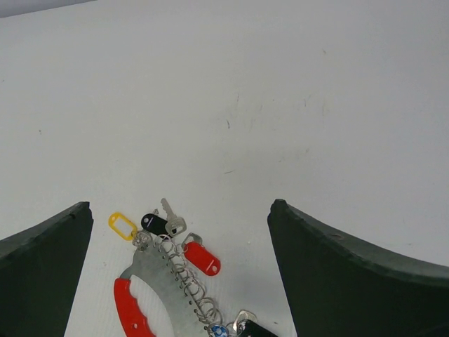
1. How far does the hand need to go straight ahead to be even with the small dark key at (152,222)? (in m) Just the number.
0.117
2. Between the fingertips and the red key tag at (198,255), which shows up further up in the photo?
The fingertips.
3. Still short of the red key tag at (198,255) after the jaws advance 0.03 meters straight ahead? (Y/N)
Y.
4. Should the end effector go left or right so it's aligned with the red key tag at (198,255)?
right
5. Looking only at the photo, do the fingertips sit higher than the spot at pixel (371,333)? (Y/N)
Y.
